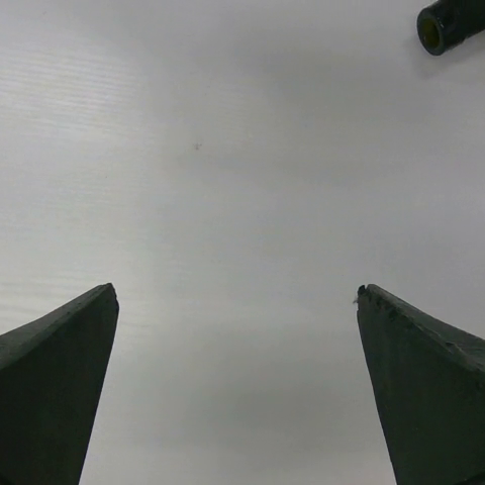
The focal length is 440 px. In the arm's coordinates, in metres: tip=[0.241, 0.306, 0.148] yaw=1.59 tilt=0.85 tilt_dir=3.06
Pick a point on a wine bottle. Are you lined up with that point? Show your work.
Wine bottle: pixel (452, 19)
Spot straight below the gripper: (213, 260)
Error right in the image ≈ 0.139 m
Error up in the image ≈ 0.145 m
Image right, in the arm's axes = (cos(yaw), sin(yaw)) = (cos(1.59), sin(1.59)) = (-0.019, 1.000)
Image up, in the arm's axes = (-sin(yaw), cos(yaw)) = (-1.000, -0.019)
Move = error right × image right + error up × image up = 0.139 × (-0.019, 1.000) + 0.145 × (-1.000, -0.019) = (-0.148, 0.136) m
Target = tip + move = (0.241, 0.306) + (-0.148, 0.136) = (0.093, 0.442) m
Length of the move = √((-0.148)² + 0.136²) = 0.201 m
Lined up (within 0.02 m)? 0.201 ≥ 0.02, so no
